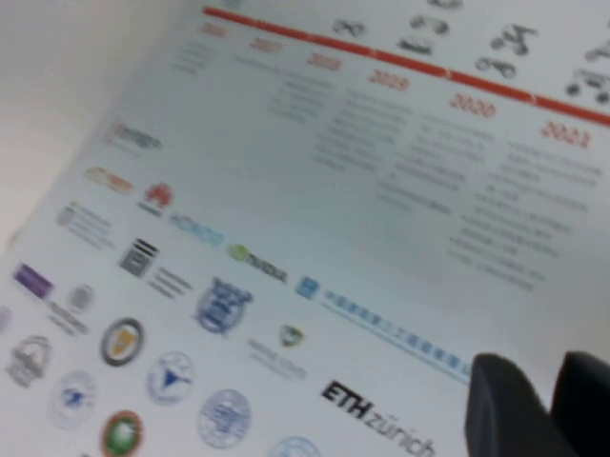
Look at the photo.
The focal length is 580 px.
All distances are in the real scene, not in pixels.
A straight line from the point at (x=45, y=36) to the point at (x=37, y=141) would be 7.0 cm long.
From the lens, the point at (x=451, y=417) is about 15.5 cm away.
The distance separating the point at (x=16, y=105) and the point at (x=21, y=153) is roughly 3.4 cm.
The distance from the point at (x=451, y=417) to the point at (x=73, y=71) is 23.1 cm.
